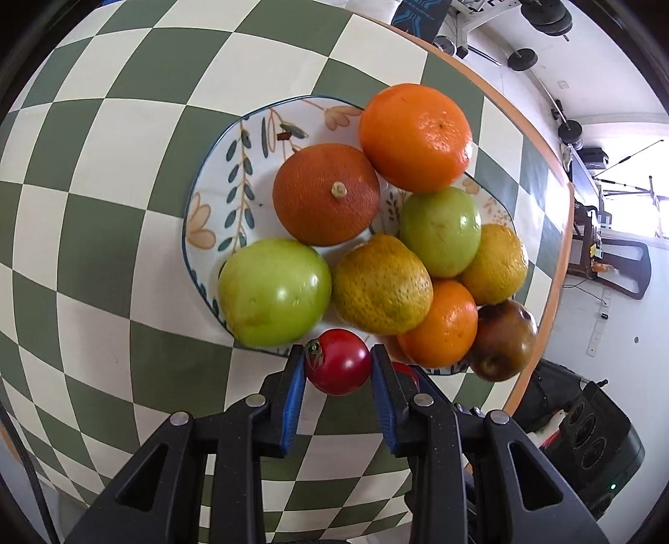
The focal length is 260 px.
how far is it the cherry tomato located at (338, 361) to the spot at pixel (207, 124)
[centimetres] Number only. 16.5
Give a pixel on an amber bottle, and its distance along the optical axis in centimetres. Amber bottle not found
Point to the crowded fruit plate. (217, 197)
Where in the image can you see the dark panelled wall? Not in this picture
